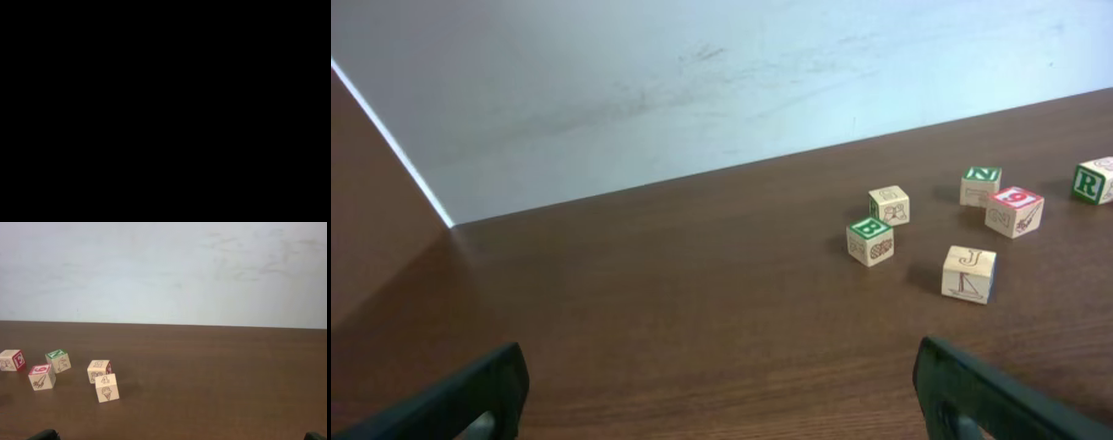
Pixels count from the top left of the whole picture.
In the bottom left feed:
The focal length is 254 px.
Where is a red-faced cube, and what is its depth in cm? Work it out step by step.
Position in the image: (40, 377)
Edge pixels: (40, 365), (44, 389)
Apparent size = √((44 - 40)² + (389 - 365)²) = 24 px
True size ≈ 4.0 cm
Distance from the camera = focal length · true size / apparent size = 254 · 4.0 / 24 = 42.3 cm
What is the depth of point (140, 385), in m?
0.421
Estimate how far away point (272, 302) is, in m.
0.590
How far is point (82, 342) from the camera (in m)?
0.566
